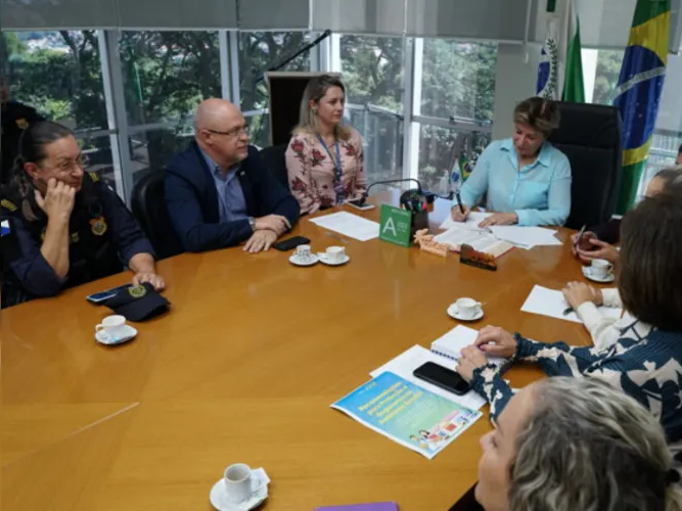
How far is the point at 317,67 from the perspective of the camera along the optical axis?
197 inches

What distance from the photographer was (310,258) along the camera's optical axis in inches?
86.4

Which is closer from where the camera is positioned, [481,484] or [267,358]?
[481,484]

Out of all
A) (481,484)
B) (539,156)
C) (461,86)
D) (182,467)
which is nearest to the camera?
(481,484)

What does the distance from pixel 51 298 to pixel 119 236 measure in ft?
1.27

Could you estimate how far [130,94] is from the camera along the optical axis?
3.96 metres

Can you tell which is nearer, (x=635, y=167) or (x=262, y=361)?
(x=262, y=361)

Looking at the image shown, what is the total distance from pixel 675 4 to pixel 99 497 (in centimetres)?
350

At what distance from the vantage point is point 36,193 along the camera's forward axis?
205cm

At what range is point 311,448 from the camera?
1272 millimetres

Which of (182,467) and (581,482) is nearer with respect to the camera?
(581,482)

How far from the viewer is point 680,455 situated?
4.14 ft

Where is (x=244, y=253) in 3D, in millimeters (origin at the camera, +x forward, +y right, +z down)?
(2300, -347, -6)

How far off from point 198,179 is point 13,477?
1513mm

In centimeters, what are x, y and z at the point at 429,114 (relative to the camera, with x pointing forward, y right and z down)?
(464, 67, -105)

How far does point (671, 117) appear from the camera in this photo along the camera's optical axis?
11.3 ft

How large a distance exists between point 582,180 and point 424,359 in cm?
175

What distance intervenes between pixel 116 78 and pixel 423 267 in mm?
2602

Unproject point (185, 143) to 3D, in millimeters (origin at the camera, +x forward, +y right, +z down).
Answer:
(4331, -1052, -761)

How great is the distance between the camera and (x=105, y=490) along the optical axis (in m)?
1.18

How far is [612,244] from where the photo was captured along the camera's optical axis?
2.48 m

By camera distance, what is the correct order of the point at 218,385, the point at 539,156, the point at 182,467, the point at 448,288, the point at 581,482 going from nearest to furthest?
1. the point at 581,482
2. the point at 182,467
3. the point at 218,385
4. the point at 448,288
5. the point at 539,156

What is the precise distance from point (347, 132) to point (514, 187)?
924mm
